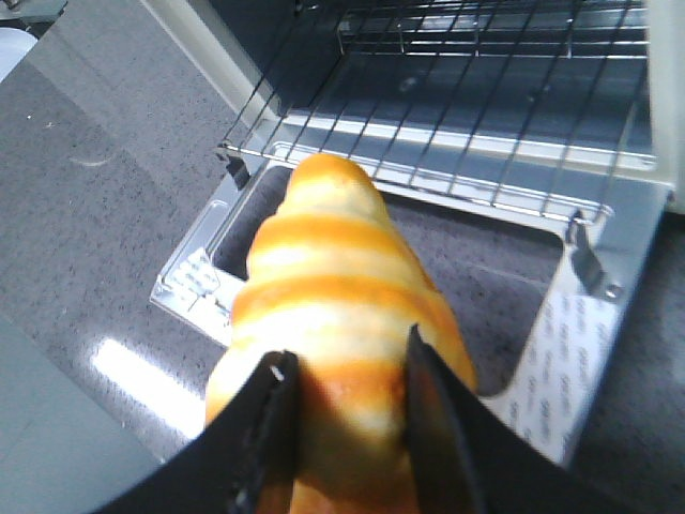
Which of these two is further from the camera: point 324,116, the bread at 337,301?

point 324,116

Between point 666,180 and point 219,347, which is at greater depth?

point 219,347

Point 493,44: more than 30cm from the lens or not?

yes

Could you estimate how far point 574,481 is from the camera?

7cm

